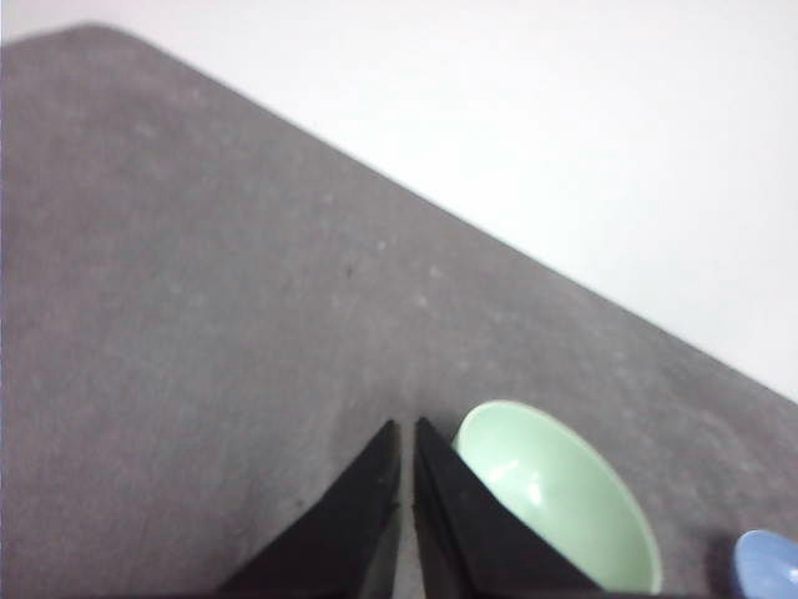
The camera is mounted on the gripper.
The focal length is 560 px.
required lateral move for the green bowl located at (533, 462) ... right
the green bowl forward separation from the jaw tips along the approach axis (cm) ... 21.7
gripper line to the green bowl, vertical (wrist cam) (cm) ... down by 16.7
